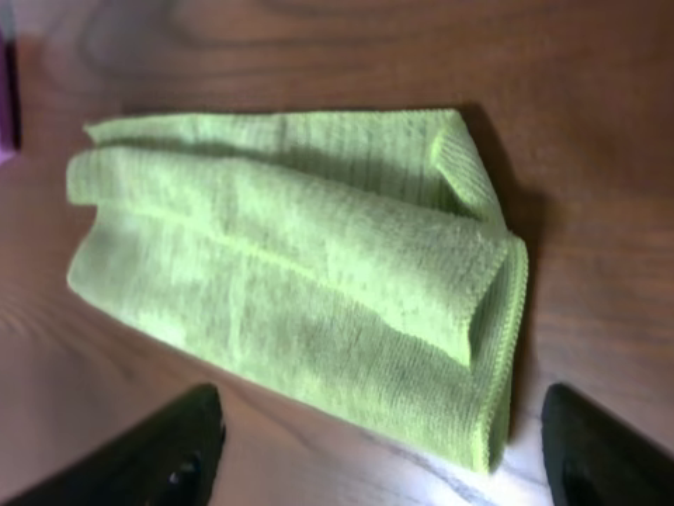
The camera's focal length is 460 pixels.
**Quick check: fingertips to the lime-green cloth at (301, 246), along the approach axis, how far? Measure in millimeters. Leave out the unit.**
114

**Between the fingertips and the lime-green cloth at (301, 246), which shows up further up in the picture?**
the lime-green cloth at (301, 246)

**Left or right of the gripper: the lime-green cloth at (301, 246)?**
left

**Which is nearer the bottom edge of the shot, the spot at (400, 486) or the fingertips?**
the spot at (400, 486)

